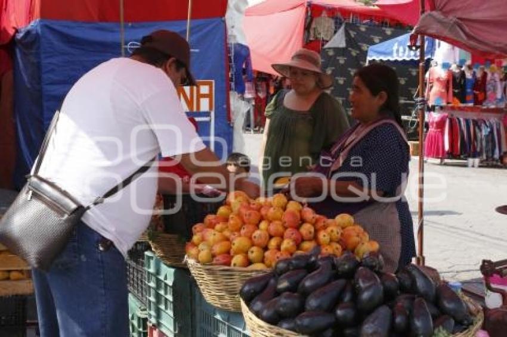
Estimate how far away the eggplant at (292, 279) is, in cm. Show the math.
Opposite edges: (277, 278), (306, 275)
Actual size ≈ 9.6 cm
Apparent size = sqrt((306 - 277)^2 + (278 - 275)^2) = 29 px
Focal length ≈ 620 px
Depth = focal length * actual size / apparent size = 620 * 9.6 / 29 = 205.2 cm
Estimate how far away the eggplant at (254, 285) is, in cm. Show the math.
Opposite edges: (241, 297), (271, 272)
Actual size ≈ 13.7 cm
Apparent size = sqrt((271 - 241)^2 + (297 - 272)^2) = 39 px
Depth = focal length * actual size / apparent size = 620 * 13.7 / 39 = 217.8 cm
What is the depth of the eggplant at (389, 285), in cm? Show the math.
Opposite edges: (384, 272), (390, 300)
Actual size ≈ 9.2 cm
Apparent size = sqrt((390 - 384)^2 + (300 - 272)^2) = 29 px
Depth = focal length * actual size / apparent size = 620 * 9.2 / 29 = 196.7 cm
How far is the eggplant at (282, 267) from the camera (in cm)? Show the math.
Opposite edges: (289, 257), (276, 274)
Actual size ≈ 7.6 cm
Apparent size = sqrt((289 - 276)^2 + (274 - 257)^2) = 21 px
Depth = focal length * actual size / apparent size = 620 * 7.6 / 21 = 224.4 cm
